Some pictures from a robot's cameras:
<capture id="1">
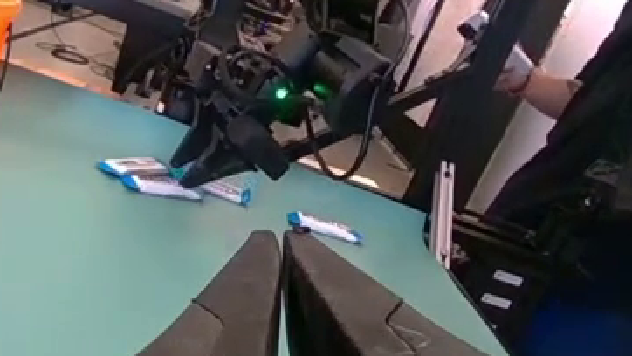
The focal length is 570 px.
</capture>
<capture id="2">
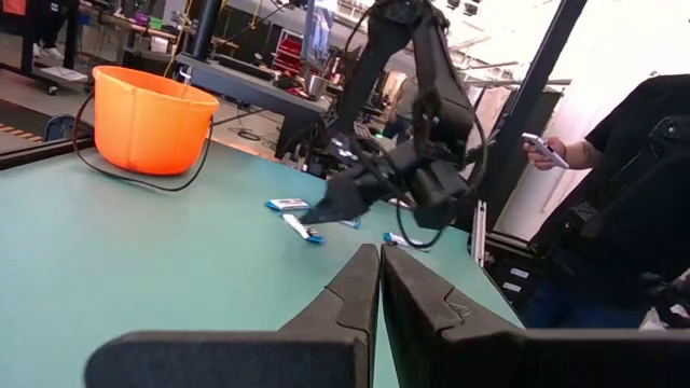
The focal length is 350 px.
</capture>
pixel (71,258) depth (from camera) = 0.34 metres
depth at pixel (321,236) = 0.59 metres
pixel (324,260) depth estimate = 0.52 metres
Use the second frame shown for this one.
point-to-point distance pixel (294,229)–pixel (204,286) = 0.21 metres
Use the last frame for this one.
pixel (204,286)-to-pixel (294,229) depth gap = 0.20 metres
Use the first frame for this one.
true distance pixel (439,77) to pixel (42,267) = 0.65 metres
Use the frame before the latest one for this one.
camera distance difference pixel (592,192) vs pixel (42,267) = 0.51 metres
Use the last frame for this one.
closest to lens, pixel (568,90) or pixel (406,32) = pixel (406,32)
